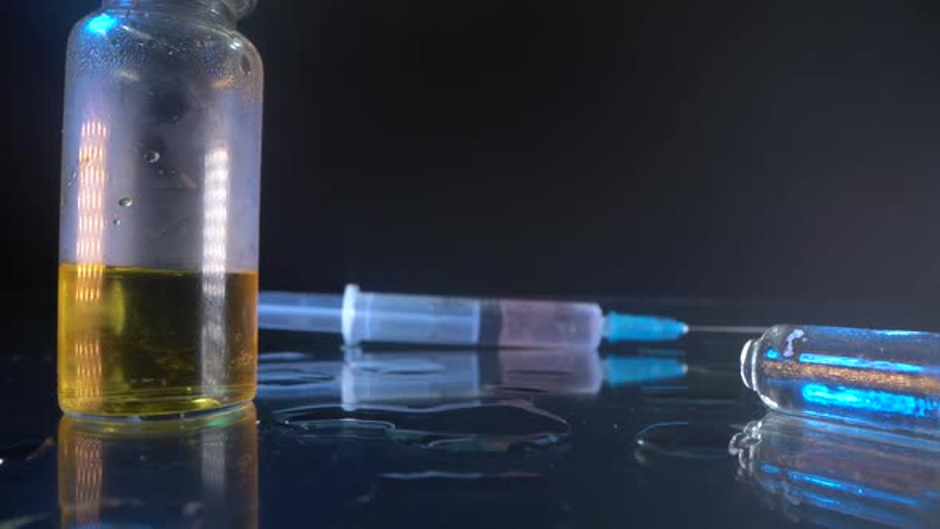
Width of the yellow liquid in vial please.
0.022 m
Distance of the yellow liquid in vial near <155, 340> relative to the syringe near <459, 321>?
0.091 m
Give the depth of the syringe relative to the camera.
0.187 m
